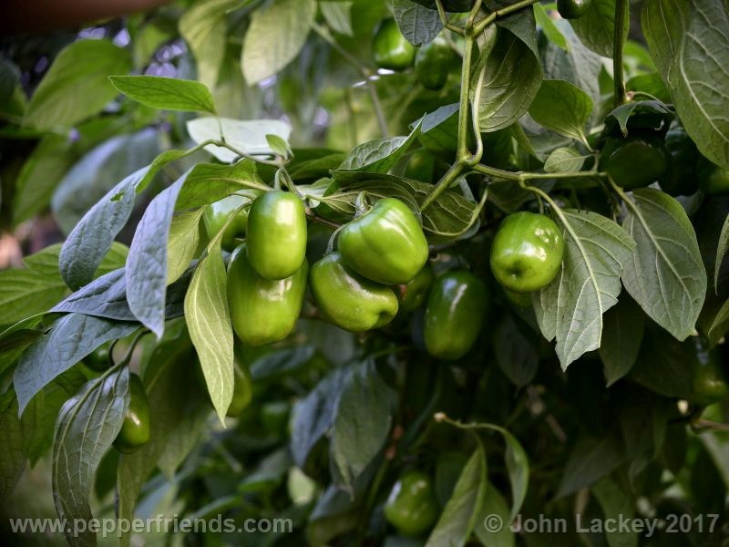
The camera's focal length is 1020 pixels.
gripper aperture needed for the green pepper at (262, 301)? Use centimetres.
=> 4.3
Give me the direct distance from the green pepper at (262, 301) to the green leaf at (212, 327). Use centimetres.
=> 2.7
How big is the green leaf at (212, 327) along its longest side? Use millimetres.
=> 86
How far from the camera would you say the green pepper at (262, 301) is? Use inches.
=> 19.1
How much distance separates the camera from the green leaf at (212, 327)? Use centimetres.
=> 48.4
